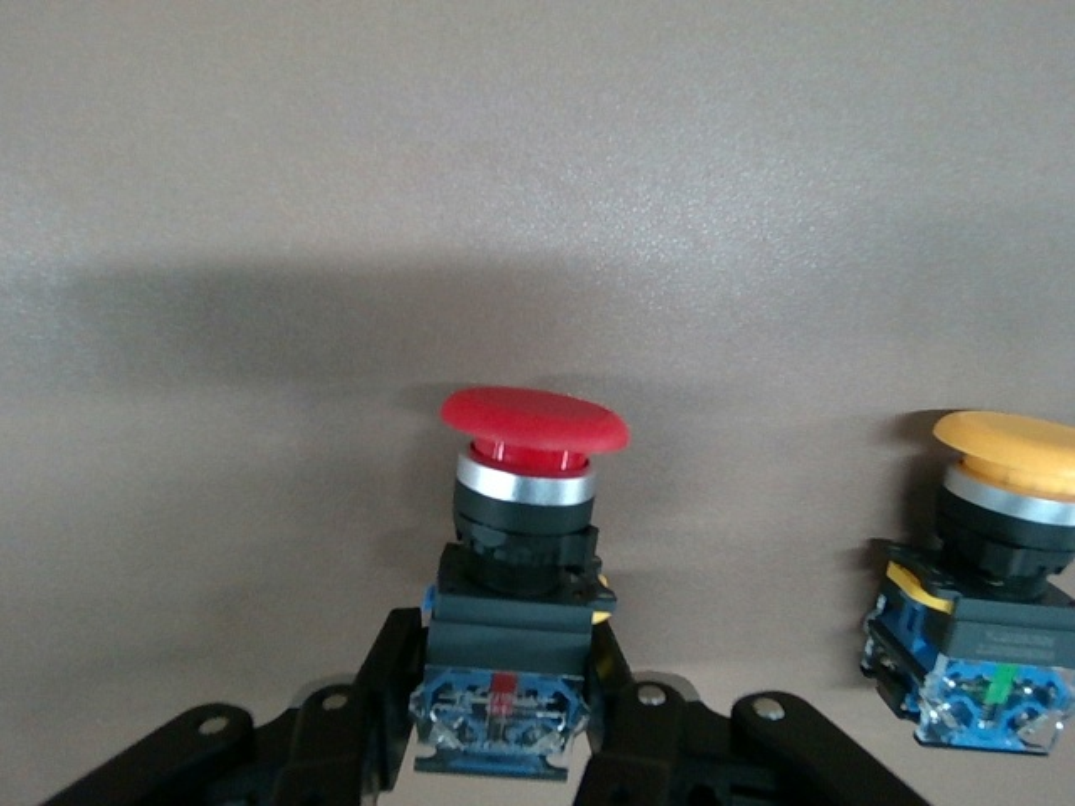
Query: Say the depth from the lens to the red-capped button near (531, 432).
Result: 12.5 centimeters
